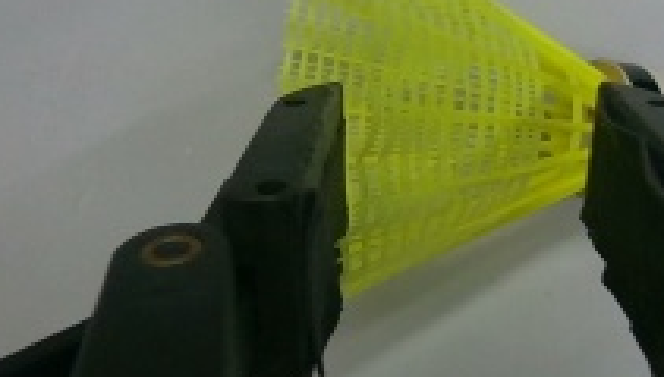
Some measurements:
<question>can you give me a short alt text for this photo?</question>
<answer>a black robot gripper around a bright yellow shuttlecock against a plain grey background.</answer>
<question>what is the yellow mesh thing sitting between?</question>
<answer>it's between the two black gripper jaws.</answer>
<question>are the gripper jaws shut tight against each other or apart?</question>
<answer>the jaws are apart, with a gap between them.</answer>
<question>Does the yellow shuttlecock @ (448, 133) sit beyond the 70 mm mark from the camera? Write 1 for yes and 0 for no.</question>
<answer>1</answer>
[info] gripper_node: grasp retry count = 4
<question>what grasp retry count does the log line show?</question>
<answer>the log shows a grasp retry count of 4.</answer>
